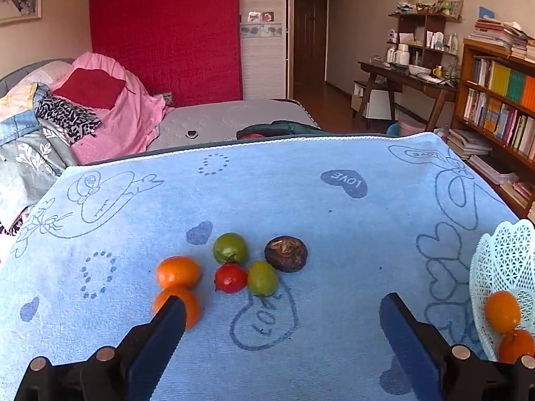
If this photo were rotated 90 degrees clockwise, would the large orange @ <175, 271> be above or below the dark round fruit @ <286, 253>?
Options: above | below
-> above
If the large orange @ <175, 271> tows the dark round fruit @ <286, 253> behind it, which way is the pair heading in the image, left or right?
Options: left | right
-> left
